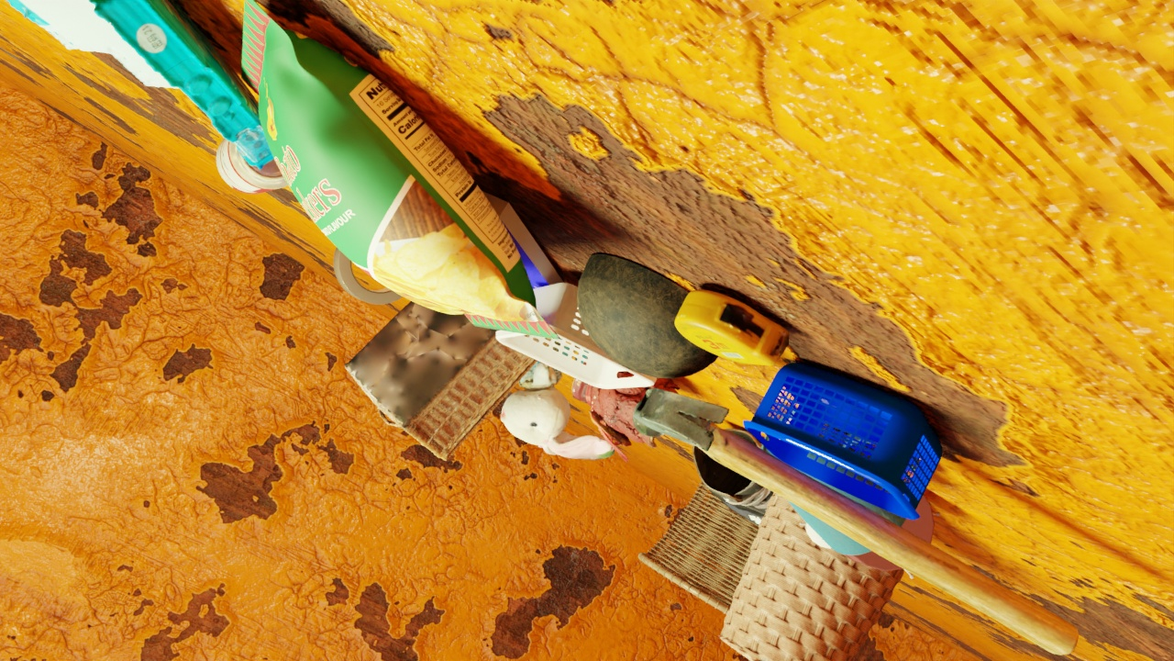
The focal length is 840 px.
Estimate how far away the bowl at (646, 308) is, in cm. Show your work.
Opposite edges: (577, 295), (716, 358)
True size ~ 11.2 cm
Size in pixels = sqrt((716 - 577)**2 + (358 - 295)**2) = 153 px
Distance from the camera = focal length * true size / size in pixels = 840 * 11.2 / 153 = 61.5 cm
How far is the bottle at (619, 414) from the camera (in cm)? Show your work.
Opposite edges: (571, 389), (677, 389)
True size ~ 11.3 cm
Size in pixels = 677 - 571 = 106 px
Distance from the camera = focal length * true size / size in pixels = 840 * 11.3 / 106 = 89.5 cm
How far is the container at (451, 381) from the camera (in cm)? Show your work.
Opposite edges: (484, 328), (395, 426)
True size ~ 14.2 cm
Size in pixels = sqrt((484 - 395)**2 + (426 - 328)**2) = 132 px
Distance from the camera = focal length * true size / size in pixels = 840 * 14.2 / 132 = 90.4 cm
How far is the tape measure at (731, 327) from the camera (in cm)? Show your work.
Opposite edges: (680, 306), (782, 354)
True size ~ 7.2 cm
Size in pixels = sqrt((782 - 680)**2 + (354 - 306)**2) = 113 px
Distance from the camera = focal length * true size / size in pixels = 840 * 7.2 / 113 = 53.5 cm
